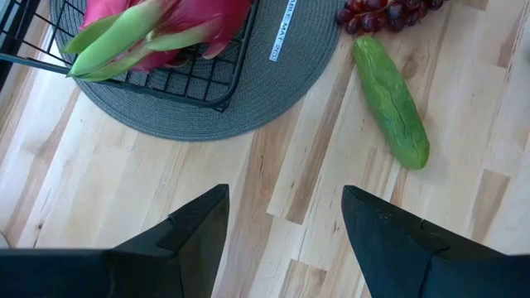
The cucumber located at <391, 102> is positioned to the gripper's right.
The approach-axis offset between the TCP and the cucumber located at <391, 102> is 18.9 cm.
